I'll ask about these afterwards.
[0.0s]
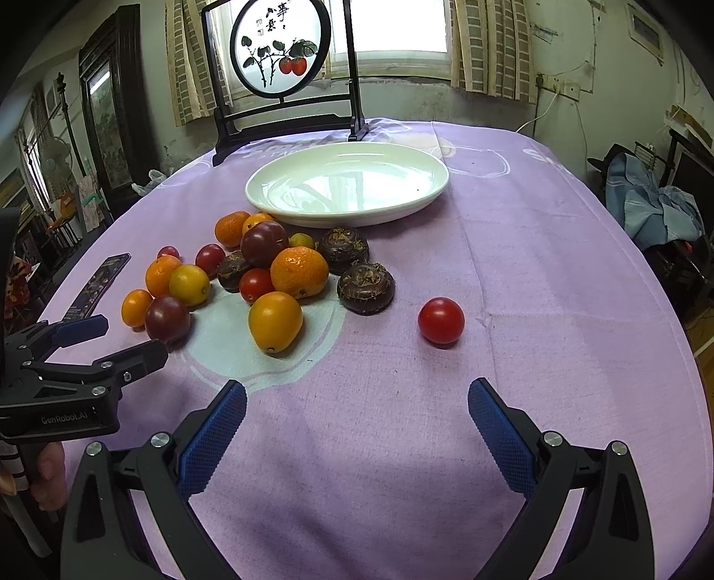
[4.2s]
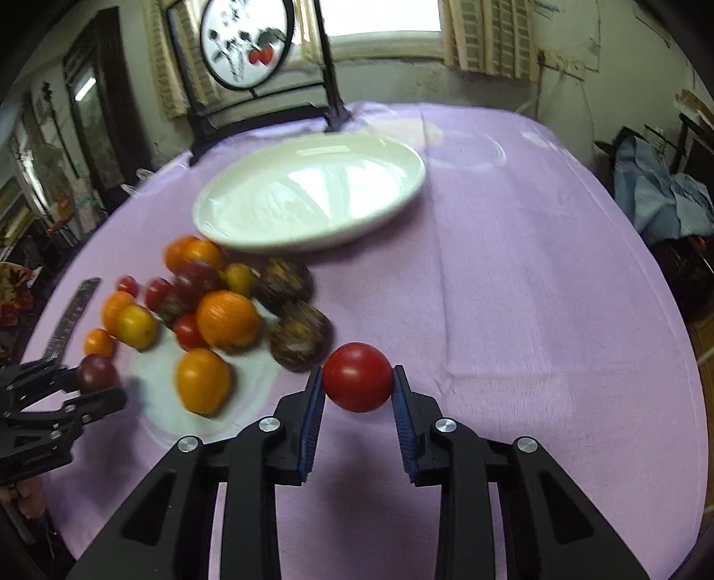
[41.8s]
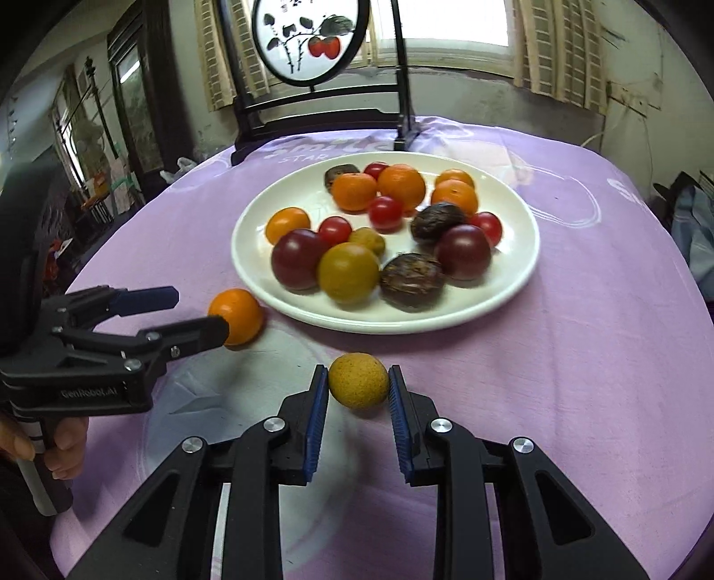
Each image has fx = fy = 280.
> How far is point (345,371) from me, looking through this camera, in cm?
11.9
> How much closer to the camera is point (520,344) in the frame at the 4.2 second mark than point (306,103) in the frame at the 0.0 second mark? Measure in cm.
32.3
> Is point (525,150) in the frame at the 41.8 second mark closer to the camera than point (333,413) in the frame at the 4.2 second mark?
No
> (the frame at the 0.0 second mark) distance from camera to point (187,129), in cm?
108.8
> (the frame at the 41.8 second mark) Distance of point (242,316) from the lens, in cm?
15.9
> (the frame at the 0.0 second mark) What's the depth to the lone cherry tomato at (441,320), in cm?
16.4
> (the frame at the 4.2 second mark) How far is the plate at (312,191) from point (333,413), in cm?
24.2
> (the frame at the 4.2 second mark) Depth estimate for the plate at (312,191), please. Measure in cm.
29.1
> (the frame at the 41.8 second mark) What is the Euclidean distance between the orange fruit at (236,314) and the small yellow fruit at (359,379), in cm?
9.0
